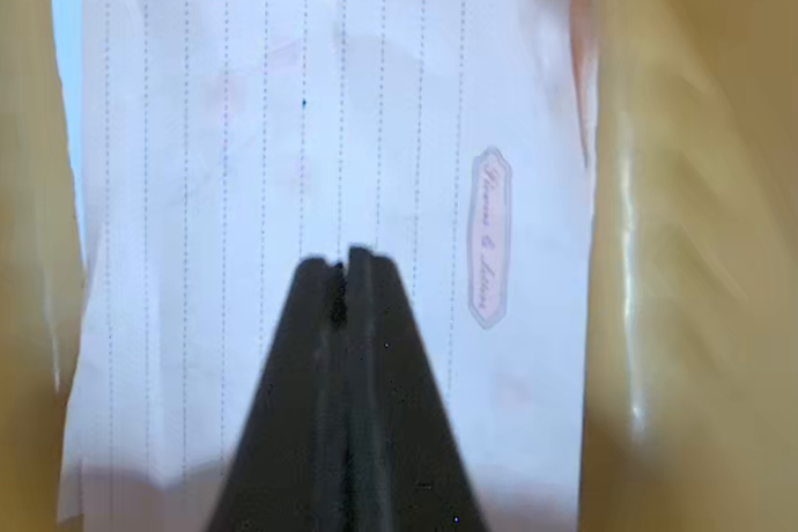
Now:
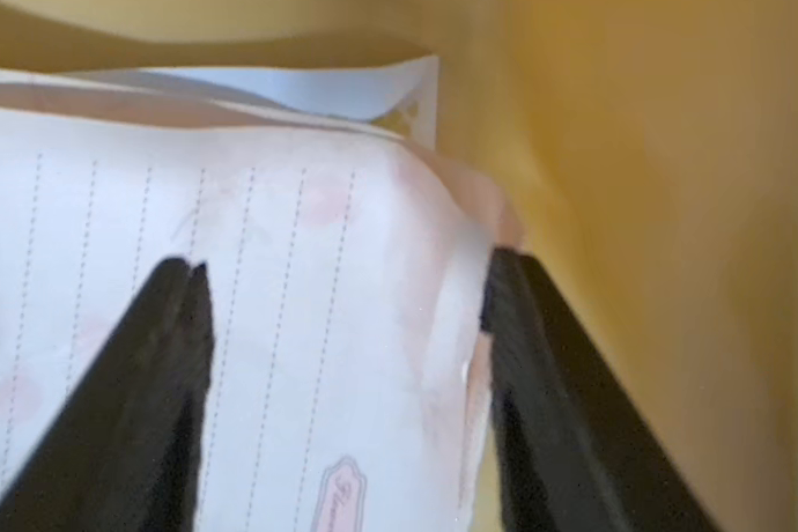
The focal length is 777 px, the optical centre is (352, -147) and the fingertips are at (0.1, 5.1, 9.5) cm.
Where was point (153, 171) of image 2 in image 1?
out of view
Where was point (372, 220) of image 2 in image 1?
out of view
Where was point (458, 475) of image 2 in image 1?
[580, 139]
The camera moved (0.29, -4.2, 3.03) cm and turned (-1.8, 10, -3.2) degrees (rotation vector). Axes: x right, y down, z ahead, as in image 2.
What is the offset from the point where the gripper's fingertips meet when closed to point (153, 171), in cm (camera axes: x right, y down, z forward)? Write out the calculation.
In image 1: out of view, so can't triangulate
Depth by eye ~ 11.9 cm
Right of the camera ~ -3.0 cm
Down from the camera ~ 4.5 cm
From the fingertips = (right, down, depth) - fingertips = (-3.0, 4.5, 11.9) - (0.1, 5.1, 9.5) = (-3.1, -0.6, 2.4) cm
Would closing now pinch that exact spot? no
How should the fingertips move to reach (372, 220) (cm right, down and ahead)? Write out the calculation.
In image 1: out of view, so can't triangulate
Depth by eye ~ 12.3 cm
Right of the camera ~ 0.3 cm
Down from the camera ~ 5.4 cm
From the fingertips = (right, down, depth) - fingertips = (0.3, 5.4, 12.3) - (0.1, 5.1, 9.5) = (0.2, 0.3, 2.8) cm
Would closing now pinch that exact spot? no
